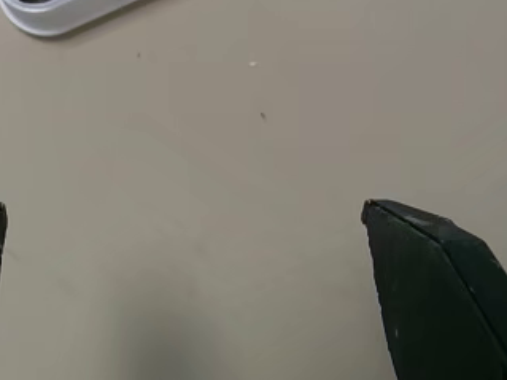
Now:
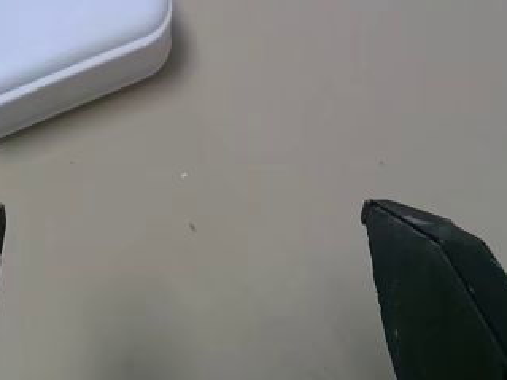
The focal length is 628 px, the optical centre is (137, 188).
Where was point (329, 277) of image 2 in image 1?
[409, 165]
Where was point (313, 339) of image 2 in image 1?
hidden
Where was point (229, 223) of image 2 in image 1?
[302, 112]
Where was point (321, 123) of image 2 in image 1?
[400, 6]
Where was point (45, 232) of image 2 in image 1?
[114, 127]
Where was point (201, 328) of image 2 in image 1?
[274, 217]
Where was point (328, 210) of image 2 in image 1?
[407, 96]
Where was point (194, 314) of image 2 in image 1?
[267, 203]
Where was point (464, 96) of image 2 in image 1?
out of view
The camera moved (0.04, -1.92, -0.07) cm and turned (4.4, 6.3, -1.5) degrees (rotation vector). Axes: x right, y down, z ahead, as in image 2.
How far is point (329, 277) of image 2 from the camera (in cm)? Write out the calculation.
In image 1: (409, 165)
Lens distortion: small
With the camera's turn undone = (409, 165) rotated by (-4.4, -6.3, 1.5) degrees = (330, 219)
Disparity in y = 219 - 277 = -58 px
Pixels from centre = 219 - 188 = 31 px
Depth = (focal length · move down - pixels from centre · move ahead) / disparity = (628 · (-1.92) - 31 · (-0.07)) / (-58) = (-1205.76 - (-2.17)) / (-58) = -1203.59 / (-58) = 20.8 cm
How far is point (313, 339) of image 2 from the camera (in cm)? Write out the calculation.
In image 1: hidden, so can't triangulate
Depth ≈ 19.7 cm
